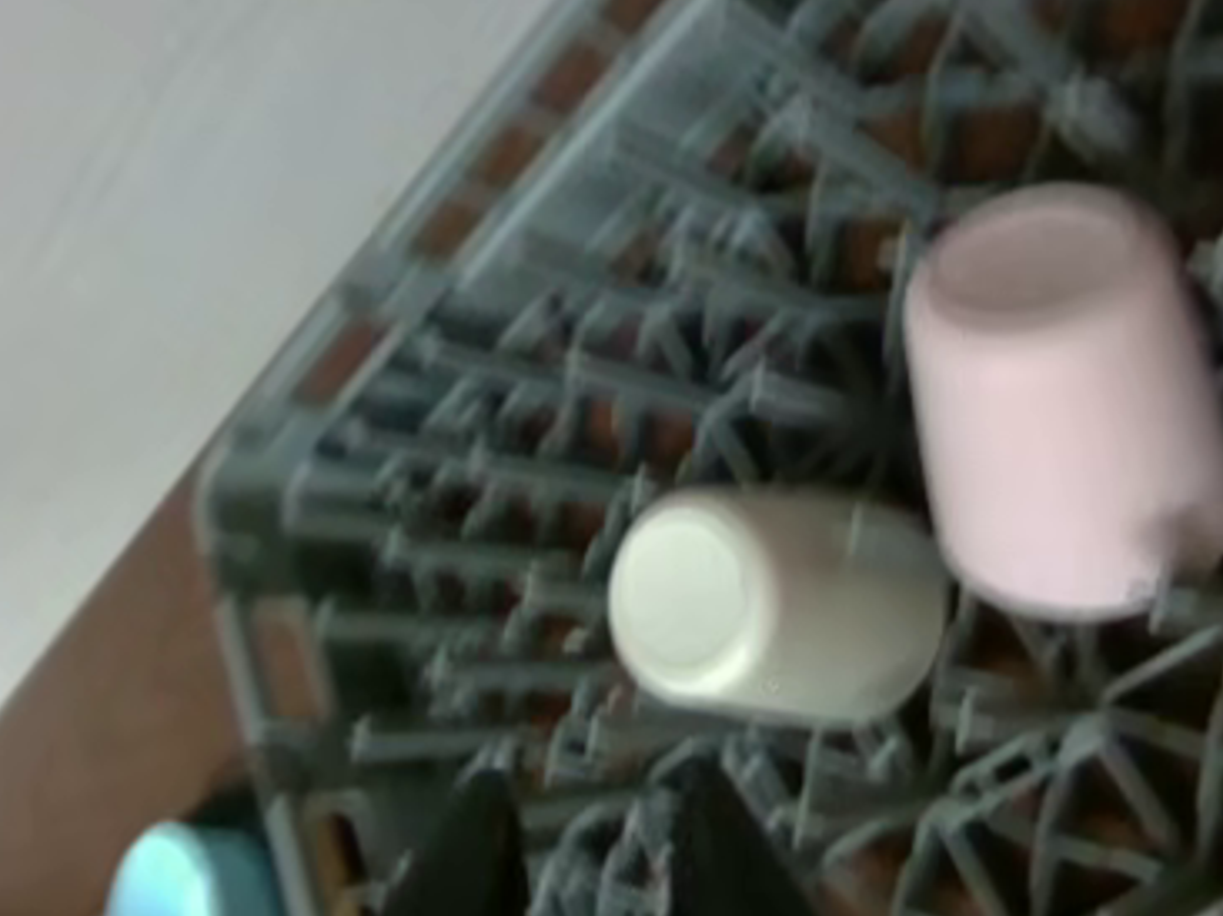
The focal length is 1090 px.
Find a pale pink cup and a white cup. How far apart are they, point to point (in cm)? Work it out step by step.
Pale pink cup: at (1077, 449), depth ≈ 23.7 cm
White cup: at (780, 583), depth ≈ 28.4 cm
Difference across the image ≈ 6.6 cm
Depth difference = 28.4 - 23.7 = 4.7 cm
Distance = sqrt(difference across the image^2 + depth difference^2) = sqrt(6.6^2 + 4.7^2) = 8.1 cm
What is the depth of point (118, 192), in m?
0.530
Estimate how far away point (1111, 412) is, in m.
0.234
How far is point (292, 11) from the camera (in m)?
0.485
